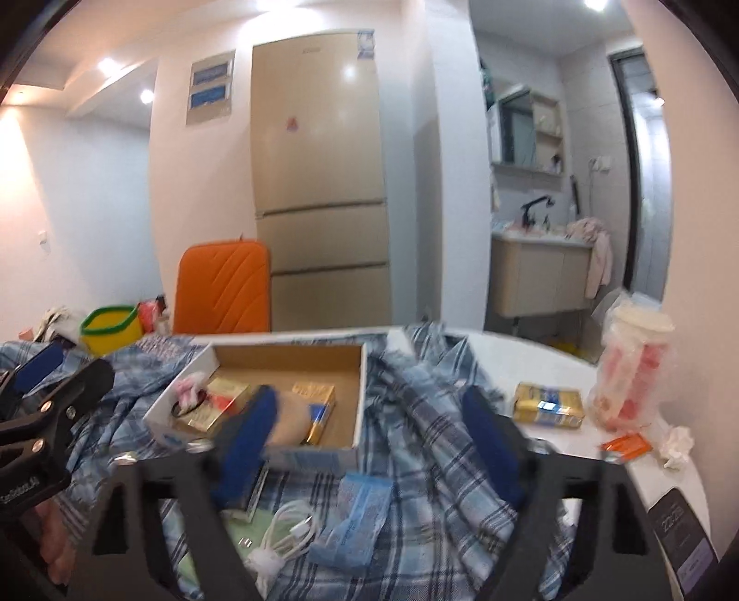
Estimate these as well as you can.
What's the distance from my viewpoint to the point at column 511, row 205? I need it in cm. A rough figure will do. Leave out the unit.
155

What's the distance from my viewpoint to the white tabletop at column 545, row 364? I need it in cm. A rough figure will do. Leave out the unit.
37

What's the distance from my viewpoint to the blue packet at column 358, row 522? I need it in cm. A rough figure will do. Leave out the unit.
16

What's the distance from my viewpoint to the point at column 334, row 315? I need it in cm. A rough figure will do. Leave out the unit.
118

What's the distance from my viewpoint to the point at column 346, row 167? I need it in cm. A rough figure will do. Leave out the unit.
98

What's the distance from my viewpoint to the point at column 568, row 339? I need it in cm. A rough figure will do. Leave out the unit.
176

